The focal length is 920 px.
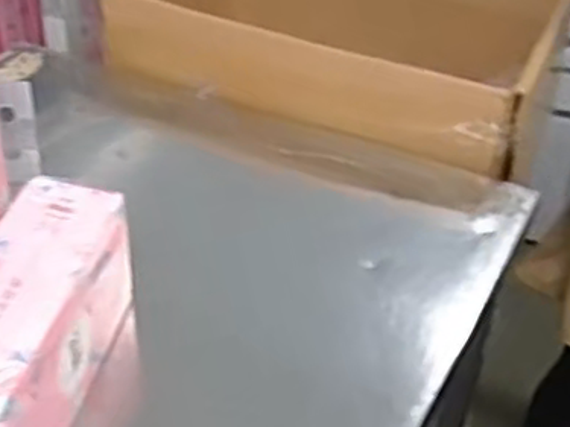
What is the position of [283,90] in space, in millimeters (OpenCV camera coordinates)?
(-3, -143, 1084)

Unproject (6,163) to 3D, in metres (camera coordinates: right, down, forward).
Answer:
(-0.293, -0.053, 0.946)

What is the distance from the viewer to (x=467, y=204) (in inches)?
39.95

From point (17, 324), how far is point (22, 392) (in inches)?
2.09

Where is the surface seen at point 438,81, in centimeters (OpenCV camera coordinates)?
(16.0, -13.9, 99.9)

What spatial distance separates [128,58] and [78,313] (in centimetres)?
52.3

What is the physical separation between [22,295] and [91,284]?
0.224 feet

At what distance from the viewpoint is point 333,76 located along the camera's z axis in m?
1.045

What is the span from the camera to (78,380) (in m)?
0.727

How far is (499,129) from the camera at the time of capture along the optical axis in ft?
3.303

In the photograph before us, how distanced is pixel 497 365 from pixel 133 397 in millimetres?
825

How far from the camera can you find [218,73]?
3.687ft

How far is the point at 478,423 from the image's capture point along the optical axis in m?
1.545

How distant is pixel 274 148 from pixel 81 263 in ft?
1.477

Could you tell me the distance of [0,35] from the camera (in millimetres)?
1880

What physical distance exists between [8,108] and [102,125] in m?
0.807

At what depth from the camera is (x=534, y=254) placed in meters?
1.152

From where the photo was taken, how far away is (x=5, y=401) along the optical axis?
23.20 inches
